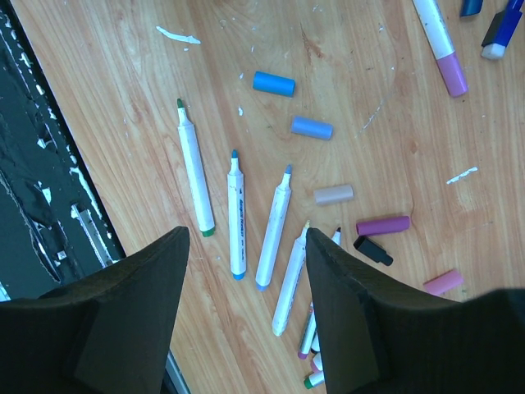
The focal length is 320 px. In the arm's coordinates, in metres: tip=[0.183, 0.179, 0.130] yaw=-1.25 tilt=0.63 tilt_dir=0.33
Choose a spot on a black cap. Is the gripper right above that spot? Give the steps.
Black cap: pixel (373, 250)
Where the gripper would land: (252, 184)
Offset right in the picture ≈ 0.100 m
Offset up in the picture ≈ -0.053 m
Picture right, in the arm's axes = (cos(yaw), sin(yaw)) = (cos(-1.25), sin(-1.25)) = (0.315, -0.949)
Picture up, in the arm's axes = (-sin(yaw), cos(yaw)) = (0.949, 0.315)
Move = offset right · picture right + offset up · picture up = 0.100 · (0.315, -0.949) + (-0.053) · (0.949, 0.315) = (-0.019, -0.112) m
Goal = tip + move = (0.183, 0.179) + (-0.019, -0.112) = (0.164, 0.067) m
Distance to move = √((-0.019)² + (-0.112)²) = 0.114 m
Lined up (within 0.02 m)? 0.114 ≥ 0.02, so no
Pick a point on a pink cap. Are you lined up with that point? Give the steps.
Pink cap: pixel (442, 282)
Where the gripper would land: (252, 184)
Offset right in the picture ≈ 0.166 m
Offset up in the picture ≈ -0.085 m
Picture right, in the arm's axes = (cos(yaw), sin(yaw)) = (cos(-1.25), sin(-1.25)) = (0.315, -0.949)
Picture up, in the arm's axes = (-sin(yaw), cos(yaw)) = (0.949, 0.315)
Move = offset right · picture right + offset up · picture up = 0.166 · (0.315, -0.949) + (-0.085) · (0.949, 0.315) = (-0.028, -0.184) m
Goal = tip + move = (0.183, 0.179) + (-0.028, -0.184) = (0.155, -0.005) m
Distance to move = √((-0.028)² + (-0.184)²) = 0.186 m
Lined up (within 0.02 m)? 0.186 ≥ 0.02, so no
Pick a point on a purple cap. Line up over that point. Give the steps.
Purple cap: pixel (382, 225)
Where the gripper would land: (252, 184)
Offset right in the picture ≈ 0.107 m
Offset up in the picture ≈ -0.031 m
Picture right, in the arm's axes = (cos(yaw), sin(yaw)) = (cos(-1.25), sin(-1.25)) = (0.315, -0.949)
Picture up, in the arm's axes = (-sin(yaw), cos(yaw)) = (0.949, 0.315)
Move = offset right · picture right + offset up · picture up = 0.107 · (0.315, -0.949) + (-0.031) · (0.949, 0.315) = (0.004, -0.111) m
Goal = tip + move = (0.183, 0.179) + (0.004, -0.111) = (0.187, 0.068) m
Distance to move = √(0.004² + (-0.111)²) = 0.111 m
Already lined up (within 0.02 m)? 0.111 ≥ 0.02, so no
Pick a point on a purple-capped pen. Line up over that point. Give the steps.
Purple-capped pen: pixel (442, 49)
Where the gripper would land: (252, 184)
Offset right in the picture ≈ 0.136 m
Offset up in the picture ≈ 0.102 m
Picture right, in the arm's axes = (cos(yaw), sin(yaw)) = (cos(-1.25), sin(-1.25)) = (0.315, -0.949)
Picture up, in the arm's axes = (-sin(yaw), cos(yaw)) = (0.949, 0.315)
Move = offset right · picture right + offset up · picture up = 0.136 · (0.315, -0.949) + 0.102 · (0.949, 0.315) = (0.140, -0.097) m
Goal = tip + move = (0.183, 0.179) + (0.140, -0.097) = (0.323, 0.082) m
Distance to move = √(0.140² + (-0.097)²) = 0.170 m
Already lined up (within 0.02 m)? 0.170 ≥ 0.02, so no
